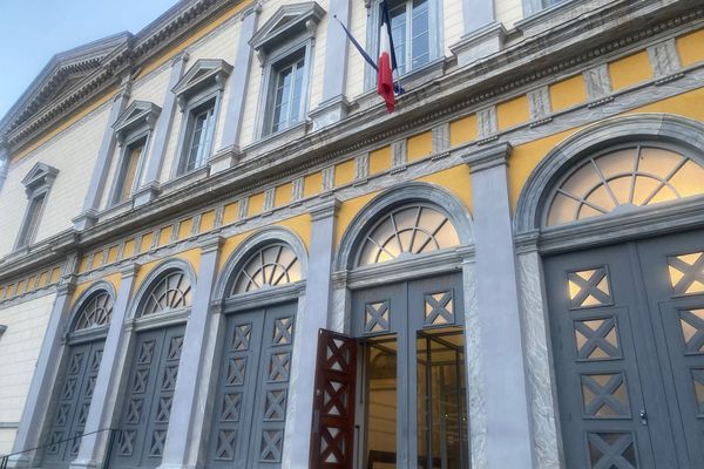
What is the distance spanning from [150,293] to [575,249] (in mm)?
8138

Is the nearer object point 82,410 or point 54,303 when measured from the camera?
point 82,410

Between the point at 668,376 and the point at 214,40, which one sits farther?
the point at 214,40

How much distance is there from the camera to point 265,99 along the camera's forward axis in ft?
33.9

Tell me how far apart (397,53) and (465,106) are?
7.43 feet

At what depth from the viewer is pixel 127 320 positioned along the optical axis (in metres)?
10.5

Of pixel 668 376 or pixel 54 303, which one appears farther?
pixel 54 303

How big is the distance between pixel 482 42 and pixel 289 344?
5.04 meters

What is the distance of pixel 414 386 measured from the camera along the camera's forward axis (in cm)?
635

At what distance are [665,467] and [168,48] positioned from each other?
13827 mm

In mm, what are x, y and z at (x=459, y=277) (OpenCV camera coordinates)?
(1309, 522, 6445)

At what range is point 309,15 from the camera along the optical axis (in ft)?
32.4

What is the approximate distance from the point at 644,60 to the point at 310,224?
4.87 meters

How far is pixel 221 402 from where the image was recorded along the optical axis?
27.2ft

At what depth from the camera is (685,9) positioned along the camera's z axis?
17.9 ft

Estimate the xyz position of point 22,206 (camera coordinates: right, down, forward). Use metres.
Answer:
(-10.37, -0.87, 16.66)

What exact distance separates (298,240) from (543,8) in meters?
4.73

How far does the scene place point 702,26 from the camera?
5402 millimetres

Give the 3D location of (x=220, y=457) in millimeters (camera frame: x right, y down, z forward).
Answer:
(-1968, 3332, 7879)

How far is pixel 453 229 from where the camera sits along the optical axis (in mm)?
6719

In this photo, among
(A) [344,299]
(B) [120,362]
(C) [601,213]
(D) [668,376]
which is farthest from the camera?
(B) [120,362]

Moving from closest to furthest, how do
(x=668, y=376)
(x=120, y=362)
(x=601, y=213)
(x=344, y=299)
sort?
(x=668, y=376)
(x=601, y=213)
(x=344, y=299)
(x=120, y=362)

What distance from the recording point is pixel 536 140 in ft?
20.4
